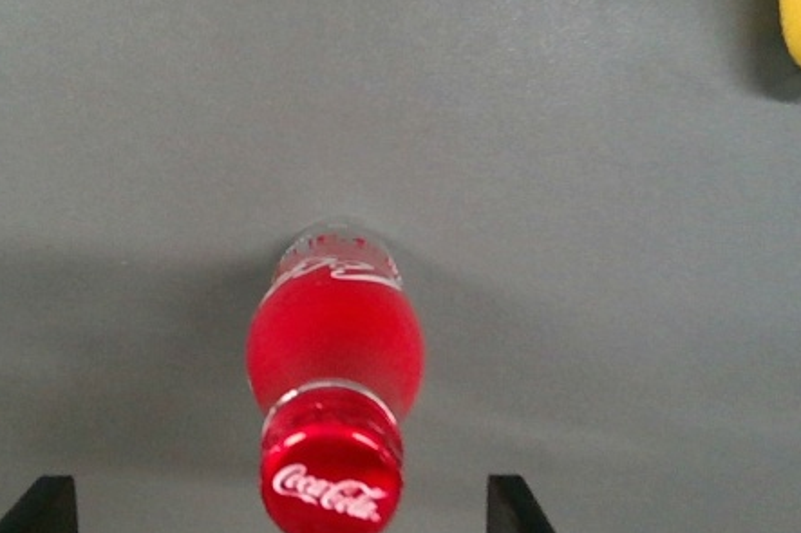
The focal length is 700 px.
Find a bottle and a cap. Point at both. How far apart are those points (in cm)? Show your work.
Bottle: at (335, 349), depth ~ 15.7 cm
Cap: at (331, 438), depth ~ 12.4 cm
Difference in the image plane ~ 1.1 cm
Depth difference = 15.7 - 12.4 = 3.3 cm
Total distance = sqrt(difference in the image plane**2 + depth difference**2) = sqrt(1.1**2 + 3.3**2) = 3.5 cm
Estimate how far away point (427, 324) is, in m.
0.31
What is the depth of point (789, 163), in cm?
29.3
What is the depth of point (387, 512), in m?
0.13
